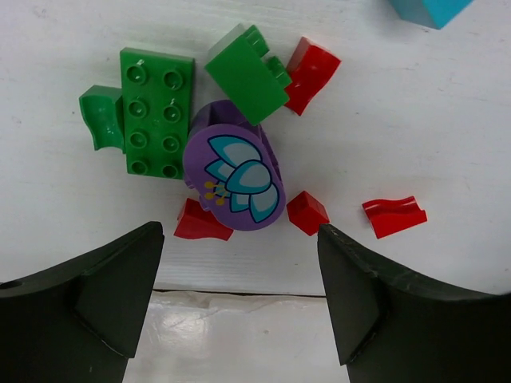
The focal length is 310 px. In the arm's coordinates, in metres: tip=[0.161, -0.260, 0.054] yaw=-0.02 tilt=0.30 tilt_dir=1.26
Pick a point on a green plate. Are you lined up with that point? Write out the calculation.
Green plate: pixel (157, 112)
Where the gripper would land: (236, 212)
Error right in the picture ≈ -0.036 m
Error up in the picture ≈ 0.045 m
Picture right, in the arm's axes = (cos(yaw), sin(yaw)) = (cos(-0.02), sin(-0.02)) = (1.000, -0.020)
Picture up, in the arm's axes = (-sin(yaw), cos(yaw)) = (0.020, 1.000)
Move = error right × picture right + error up × picture up = -0.036 × (1.000, -0.020) + 0.045 × (0.020, 1.000) = (-0.035, 0.046) m
Goal = tip + move = (0.161, -0.260) + (-0.035, 0.046) = (0.126, -0.214) m
Distance to move = √((-0.035)² + 0.046²) = 0.058 m
Lined up (within 0.02 m)? 0.058 ≥ 0.02, so no
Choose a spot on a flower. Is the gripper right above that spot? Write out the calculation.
Flower: pixel (235, 171)
Where the gripper would land: (236, 212)
Error right in the picture ≈ 0.001 m
Error up in the picture ≈ 0.024 m
Picture right, in the arm's axes = (cos(yaw), sin(yaw)) = (cos(-0.02), sin(-0.02)) = (1.000, -0.020)
Picture up, in the arm's axes = (-sin(yaw), cos(yaw)) = (0.020, 1.000)
Move = error right × picture right + error up × picture up = 0.001 × (1.000, -0.020) + 0.024 × (0.020, 1.000) = (0.001, 0.024) m
Goal = tip + move = (0.161, -0.260) + (0.001, 0.024) = (0.162, -0.236) m
Distance to move = √(0.001² + 0.024²) = 0.024 m
Lined up (within 0.02 m)? 0.024 ≥ 0.02, so no
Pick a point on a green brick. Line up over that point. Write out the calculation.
Green brick: pixel (247, 72)
Where the gripper would land: (236, 212)
Error right in the picture ≈ 0.006 m
Error up in the picture ≈ 0.069 m
Picture right, in the arm's axes = (cos(yaw), sin(yaw)) = (cos(-0.02), sin(-0.02)) = (1.000, -0.020)
Picture up, in the arm's axes = (-sin(yaw), cos(yaw)) = (0.020, 1.000)
Move = error right × picture right + error up × picture up = 0.006 × (1.000, -0.020) + 0.069 × (0.020, 1.000) = (0.007, 0.069) m
Goal = tip + move = (0.161, -0.260) + (0.007, 0.069) = (0.168, -0.191) m
Distance to move = √(0.007² + 0.069²) = 0.069 m
Lined up already (within 0.02 m)? 0.069 ≥ 0.02, so no
